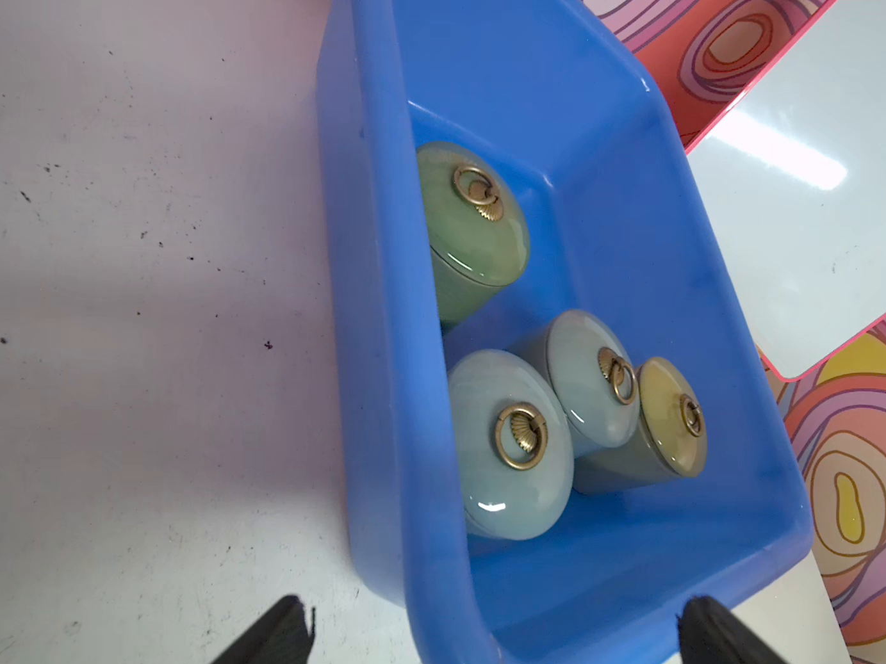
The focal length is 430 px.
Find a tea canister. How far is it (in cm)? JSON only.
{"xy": [510, 425], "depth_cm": 17.8}
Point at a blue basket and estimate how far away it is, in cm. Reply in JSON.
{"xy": [604, 155], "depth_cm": 42.2}
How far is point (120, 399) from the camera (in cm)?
17.8
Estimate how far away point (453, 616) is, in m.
0.11
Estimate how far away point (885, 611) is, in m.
0.61
